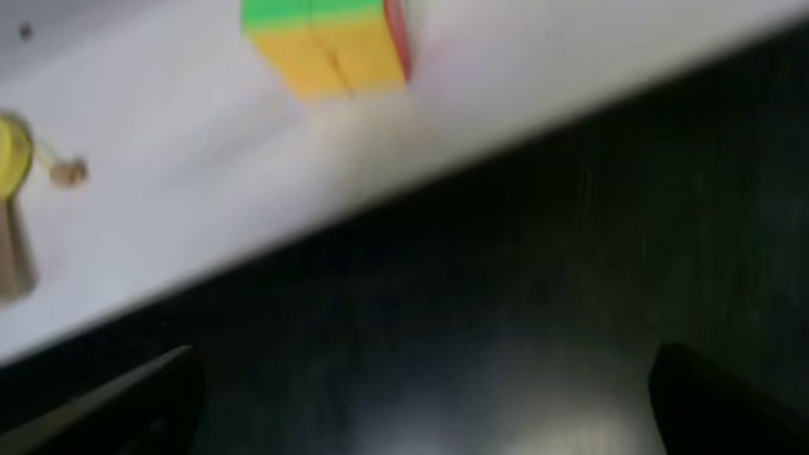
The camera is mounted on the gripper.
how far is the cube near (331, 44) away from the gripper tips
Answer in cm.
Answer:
11.9
